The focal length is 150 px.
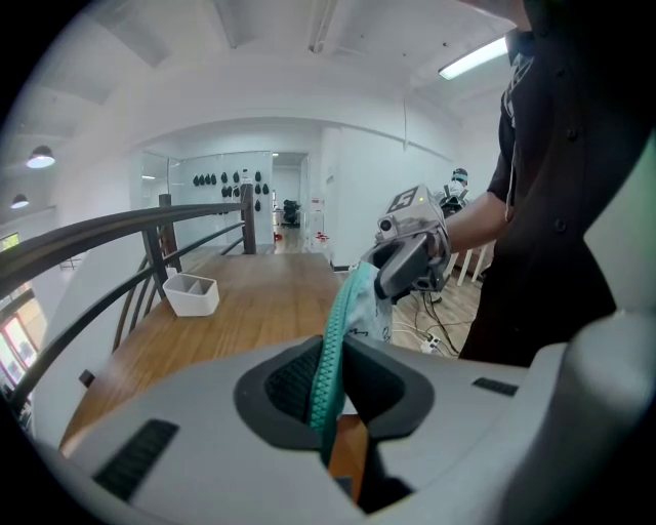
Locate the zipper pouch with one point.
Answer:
(354, 309)

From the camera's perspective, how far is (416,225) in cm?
19.0

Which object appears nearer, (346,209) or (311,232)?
(346,209)

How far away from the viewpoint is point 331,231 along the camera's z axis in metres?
2.392

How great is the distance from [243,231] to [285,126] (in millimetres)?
2769

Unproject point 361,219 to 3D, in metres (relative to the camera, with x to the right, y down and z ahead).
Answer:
(0.471, -0.579, 2.166)

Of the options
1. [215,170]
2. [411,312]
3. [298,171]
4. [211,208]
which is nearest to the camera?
[211,208]

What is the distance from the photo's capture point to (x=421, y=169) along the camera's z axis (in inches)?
80.03

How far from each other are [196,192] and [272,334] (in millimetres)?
4419

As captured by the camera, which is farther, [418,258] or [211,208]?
[211,208]

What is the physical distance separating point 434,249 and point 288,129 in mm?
4007

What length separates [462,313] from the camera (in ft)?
4.864

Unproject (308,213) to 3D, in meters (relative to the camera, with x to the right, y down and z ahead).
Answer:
(-0.460, -1.019, 3.305)

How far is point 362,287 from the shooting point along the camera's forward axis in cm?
12.5

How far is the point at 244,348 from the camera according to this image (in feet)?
0.856

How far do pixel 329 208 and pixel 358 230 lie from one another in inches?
24.63

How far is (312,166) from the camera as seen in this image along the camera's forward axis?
3144mm

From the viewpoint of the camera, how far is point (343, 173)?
1.892m
